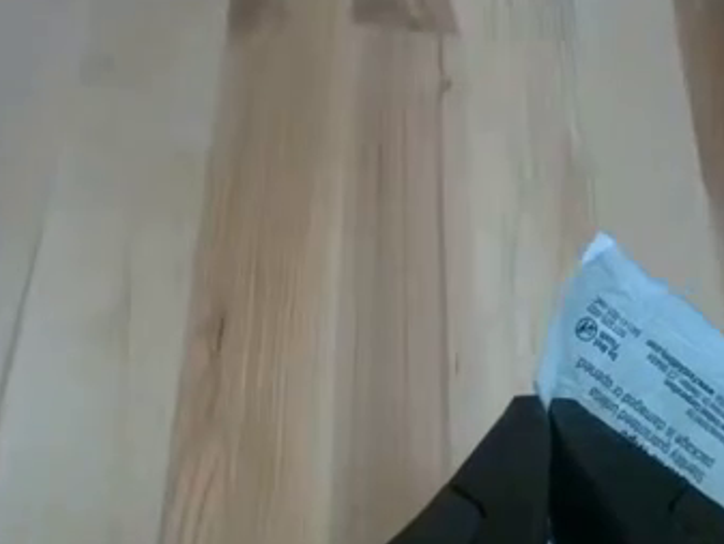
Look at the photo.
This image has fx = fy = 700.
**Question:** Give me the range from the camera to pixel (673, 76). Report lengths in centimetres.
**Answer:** Approximately 26.6 centimetres.

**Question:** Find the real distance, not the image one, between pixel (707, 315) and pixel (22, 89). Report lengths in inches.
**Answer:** Estimated: 9.4 inches.

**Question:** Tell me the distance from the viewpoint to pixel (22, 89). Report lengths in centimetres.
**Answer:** Roughly 24.7 centimetres.

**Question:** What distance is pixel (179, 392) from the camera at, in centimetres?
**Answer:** Depth: 20.7 centimetres.

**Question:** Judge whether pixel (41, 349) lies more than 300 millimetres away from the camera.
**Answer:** No.

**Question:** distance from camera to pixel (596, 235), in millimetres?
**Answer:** Depth: 234 millimetres.

